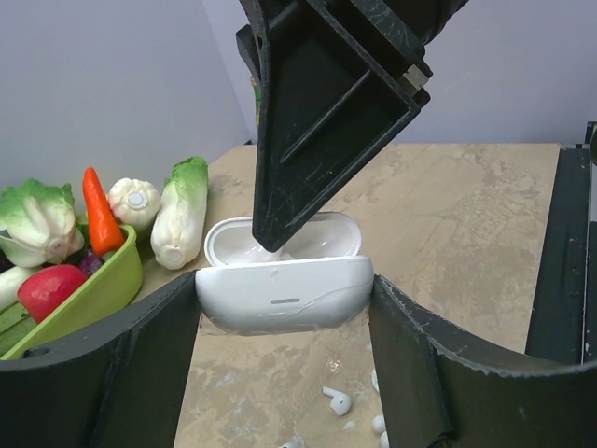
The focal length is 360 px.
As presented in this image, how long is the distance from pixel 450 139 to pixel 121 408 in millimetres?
716

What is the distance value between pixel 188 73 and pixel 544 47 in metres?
0.673

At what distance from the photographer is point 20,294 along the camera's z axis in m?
0.401

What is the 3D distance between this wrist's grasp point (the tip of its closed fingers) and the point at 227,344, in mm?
278

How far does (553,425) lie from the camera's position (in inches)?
1.80

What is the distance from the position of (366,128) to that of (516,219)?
1.236ft

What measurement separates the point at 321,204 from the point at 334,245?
1.8 cm

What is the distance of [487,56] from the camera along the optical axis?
1.899ft

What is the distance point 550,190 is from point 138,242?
1.930ft

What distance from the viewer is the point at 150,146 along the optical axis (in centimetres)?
75.1

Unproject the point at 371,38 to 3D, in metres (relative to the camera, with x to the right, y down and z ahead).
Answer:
(0.027, -0.076, 0.147)

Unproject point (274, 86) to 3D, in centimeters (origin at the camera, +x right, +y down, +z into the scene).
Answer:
(-1.2, -5.6, 14.3)

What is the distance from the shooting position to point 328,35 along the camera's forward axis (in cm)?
13.7

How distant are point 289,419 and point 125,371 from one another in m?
0.260

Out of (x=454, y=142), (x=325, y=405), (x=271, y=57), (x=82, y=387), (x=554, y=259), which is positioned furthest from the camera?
(x=454, y=142)

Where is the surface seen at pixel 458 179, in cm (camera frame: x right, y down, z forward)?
(23.2, -7.1, 54.6)

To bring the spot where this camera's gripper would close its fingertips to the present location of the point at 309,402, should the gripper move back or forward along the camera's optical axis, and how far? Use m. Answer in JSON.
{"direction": "forward", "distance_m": 0.168}

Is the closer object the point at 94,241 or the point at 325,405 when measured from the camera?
the point at 325,405

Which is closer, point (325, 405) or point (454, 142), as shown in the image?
point (325, 405)

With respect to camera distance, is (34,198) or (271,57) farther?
(34,198)

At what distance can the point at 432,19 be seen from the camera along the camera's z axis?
6.53 inches

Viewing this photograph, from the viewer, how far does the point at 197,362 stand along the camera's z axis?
1.264 feet

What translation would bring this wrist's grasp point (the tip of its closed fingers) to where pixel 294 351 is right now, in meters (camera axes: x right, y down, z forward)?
(-0.002, 0.101, 0.217)

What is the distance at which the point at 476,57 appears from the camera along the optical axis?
0.588m

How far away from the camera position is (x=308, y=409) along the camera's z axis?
1.021 ft

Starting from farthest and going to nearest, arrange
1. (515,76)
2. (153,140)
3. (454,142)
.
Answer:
(153,140)
(454,142)
(515,76)

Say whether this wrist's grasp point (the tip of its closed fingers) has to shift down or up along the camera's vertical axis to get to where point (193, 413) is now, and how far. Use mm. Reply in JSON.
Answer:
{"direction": "down", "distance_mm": 149}
